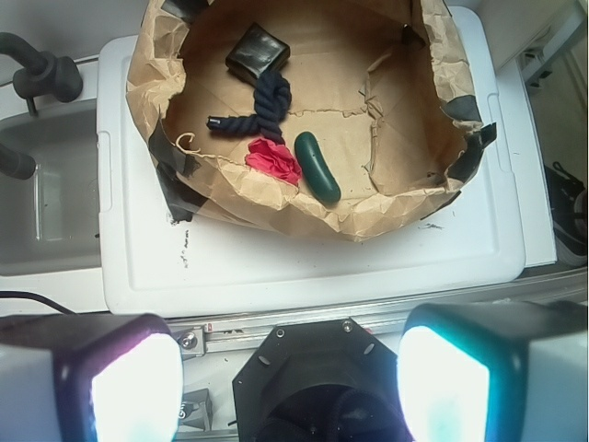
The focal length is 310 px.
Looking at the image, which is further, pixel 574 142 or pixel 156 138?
pixel 574 142

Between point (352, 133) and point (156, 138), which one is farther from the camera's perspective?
point (352, 133)

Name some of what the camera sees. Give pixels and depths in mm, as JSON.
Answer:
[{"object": "black box", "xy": [257, 52], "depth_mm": 277}]

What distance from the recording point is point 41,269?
0.942 ft

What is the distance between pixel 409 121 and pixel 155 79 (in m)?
0.229

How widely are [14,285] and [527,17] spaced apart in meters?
0.550

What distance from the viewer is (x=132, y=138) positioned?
294 millimetres

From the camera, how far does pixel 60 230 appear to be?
0.291 m

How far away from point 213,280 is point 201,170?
13.2 cm

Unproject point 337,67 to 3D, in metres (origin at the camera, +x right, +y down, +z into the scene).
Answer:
(0.057, -0.158, 0.298)

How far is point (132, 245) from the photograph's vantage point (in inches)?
11.23

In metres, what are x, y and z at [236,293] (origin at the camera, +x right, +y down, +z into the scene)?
(-0.040, 0.063, 0.280)

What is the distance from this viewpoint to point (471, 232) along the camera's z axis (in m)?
0.282

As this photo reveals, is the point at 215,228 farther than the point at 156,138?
Yes

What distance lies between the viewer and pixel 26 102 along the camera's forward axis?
29.8cm

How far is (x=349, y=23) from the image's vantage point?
11.53 inches

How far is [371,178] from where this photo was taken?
28.8 cm

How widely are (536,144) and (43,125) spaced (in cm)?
51.2
